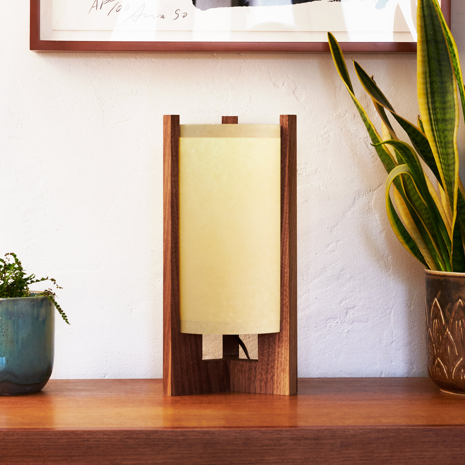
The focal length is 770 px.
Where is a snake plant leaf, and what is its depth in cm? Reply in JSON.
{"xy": [359, 108], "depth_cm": 108.5}
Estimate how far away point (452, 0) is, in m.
1.172
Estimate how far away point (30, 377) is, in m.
1.031
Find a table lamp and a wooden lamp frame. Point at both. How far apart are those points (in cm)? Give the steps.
Table lamp: at (231, 254), depth ~ 103.9 cm
Wooden lamp frame: at (191, 345), depth ~ 104.9 cm
Offset in the image plane ~ 13.5 cm
Depth offset = 104.9 - 103.9 = 1.0 cm
Straight-line distance = sqrt(offset in the image plane**2 + depth offset**2) = sqrt(13.5**2 + 1.0**2) = 13.5 cm
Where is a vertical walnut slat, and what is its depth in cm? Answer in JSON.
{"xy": [175, 340], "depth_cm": 103.7}
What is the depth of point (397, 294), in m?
1.172
